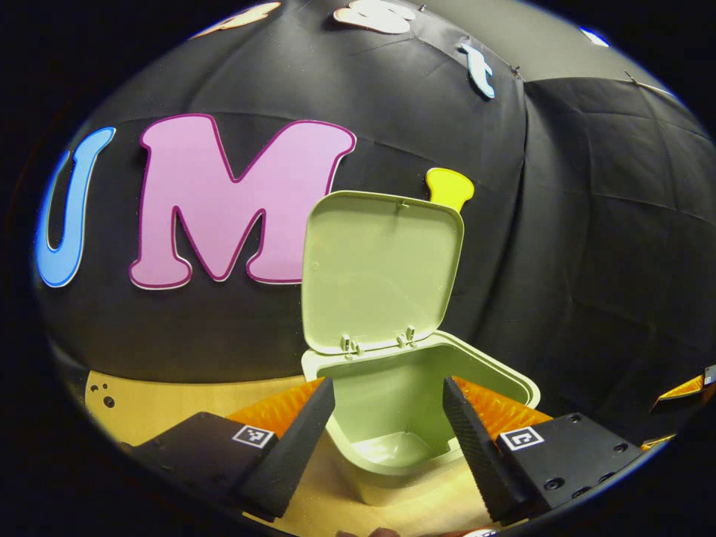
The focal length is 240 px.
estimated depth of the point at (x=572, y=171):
0.490 metres
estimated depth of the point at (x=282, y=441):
0.066 metres
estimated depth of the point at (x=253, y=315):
0.382 metres
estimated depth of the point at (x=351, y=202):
0.214 metres
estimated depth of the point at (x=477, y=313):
0.731 metres
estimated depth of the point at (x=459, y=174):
0.473 metres
